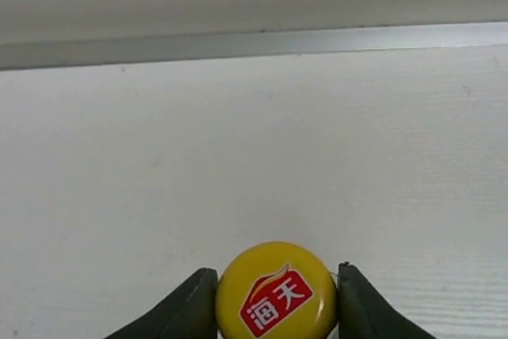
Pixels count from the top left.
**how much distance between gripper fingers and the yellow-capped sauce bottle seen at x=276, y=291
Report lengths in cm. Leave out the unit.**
1.3

